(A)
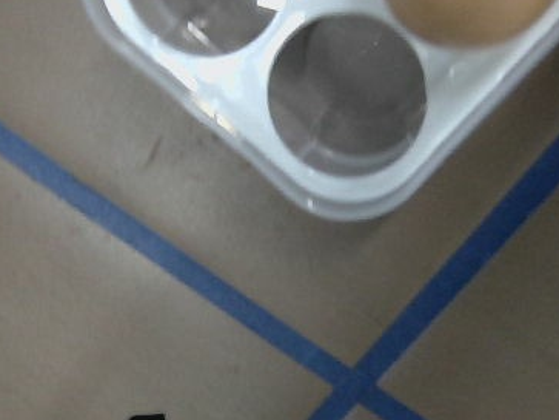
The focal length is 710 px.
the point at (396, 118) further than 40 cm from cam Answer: Nope
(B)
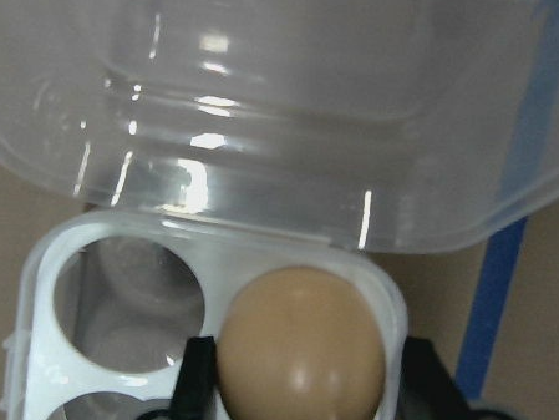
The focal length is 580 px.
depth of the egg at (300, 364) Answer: 13.0 cm
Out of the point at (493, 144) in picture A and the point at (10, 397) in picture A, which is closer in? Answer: The point at (493, 144) in picture A
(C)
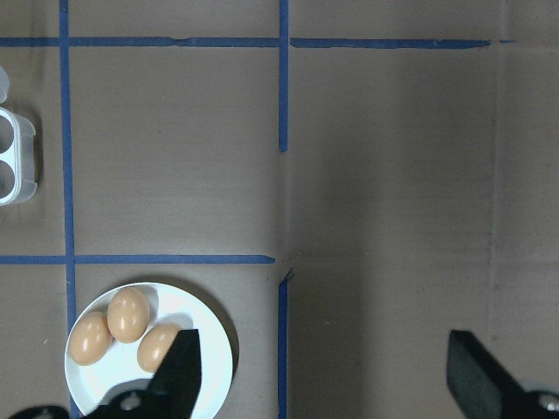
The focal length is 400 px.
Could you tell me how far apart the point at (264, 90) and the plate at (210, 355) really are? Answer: 30.2 cm
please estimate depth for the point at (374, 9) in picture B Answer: 16.5 cm
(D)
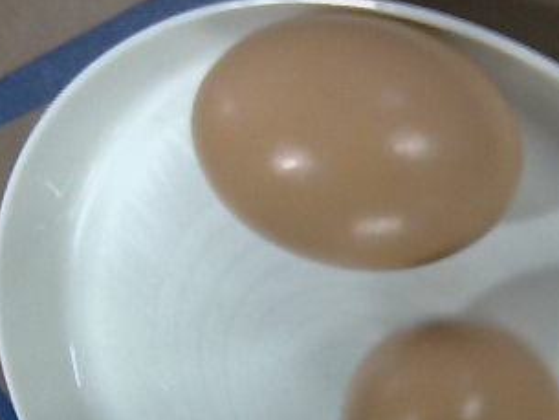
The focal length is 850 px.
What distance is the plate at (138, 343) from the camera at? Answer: 22.4 cm
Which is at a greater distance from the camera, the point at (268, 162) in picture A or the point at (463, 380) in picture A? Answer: The point at (463, 380) in picture A
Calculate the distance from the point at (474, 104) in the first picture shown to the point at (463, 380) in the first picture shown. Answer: 10.9 cm
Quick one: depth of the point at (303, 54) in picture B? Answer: 16.8 cm
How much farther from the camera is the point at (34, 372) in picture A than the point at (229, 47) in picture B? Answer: 11.0 cm
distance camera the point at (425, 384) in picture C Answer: 46.5 cm
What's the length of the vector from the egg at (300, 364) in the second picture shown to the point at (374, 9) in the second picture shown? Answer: 10.1 cm
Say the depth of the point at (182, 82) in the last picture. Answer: 18.5 cm
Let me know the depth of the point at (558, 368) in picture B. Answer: 19.5 cm
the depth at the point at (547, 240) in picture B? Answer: 18.4 cm
